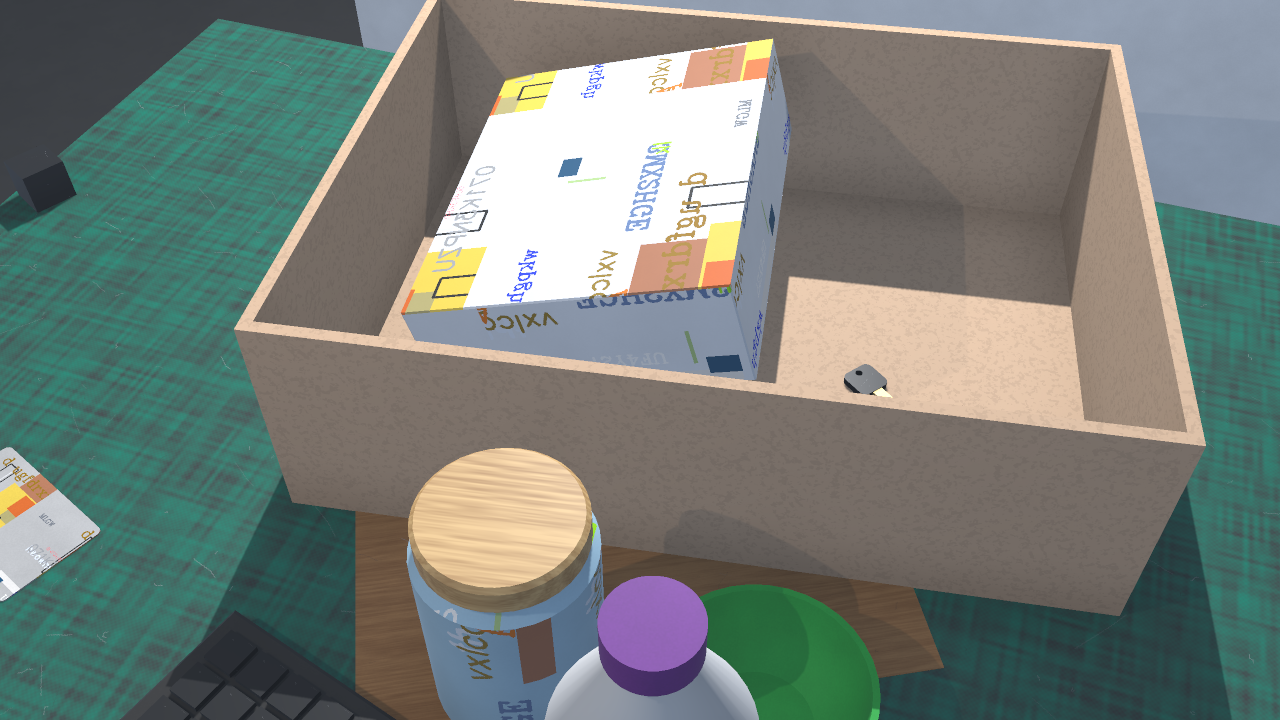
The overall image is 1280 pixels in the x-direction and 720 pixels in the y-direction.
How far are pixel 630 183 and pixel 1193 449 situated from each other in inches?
11.36

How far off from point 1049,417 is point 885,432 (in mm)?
64

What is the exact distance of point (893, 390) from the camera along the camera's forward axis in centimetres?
64.9

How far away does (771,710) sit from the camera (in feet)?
1.689

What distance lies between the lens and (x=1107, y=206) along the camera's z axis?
0.637 m

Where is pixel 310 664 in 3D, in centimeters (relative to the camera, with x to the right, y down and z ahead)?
(-14.3, 13.2, 52.1)

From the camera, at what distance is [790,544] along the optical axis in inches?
21.88

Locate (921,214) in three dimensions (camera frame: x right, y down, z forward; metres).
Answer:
(0.177, -0.092, 0.755)

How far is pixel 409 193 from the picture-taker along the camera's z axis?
704mm

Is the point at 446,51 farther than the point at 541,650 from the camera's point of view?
Yes

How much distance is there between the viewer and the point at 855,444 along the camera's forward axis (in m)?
0.500

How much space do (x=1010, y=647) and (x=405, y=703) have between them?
0.887ft

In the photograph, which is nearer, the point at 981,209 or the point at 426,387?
the point at 426,387

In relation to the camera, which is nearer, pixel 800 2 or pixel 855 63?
pixel 855 63

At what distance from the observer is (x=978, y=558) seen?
1.771ft

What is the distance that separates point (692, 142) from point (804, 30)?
12.8 centimetres

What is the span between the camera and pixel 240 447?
0.626 metres

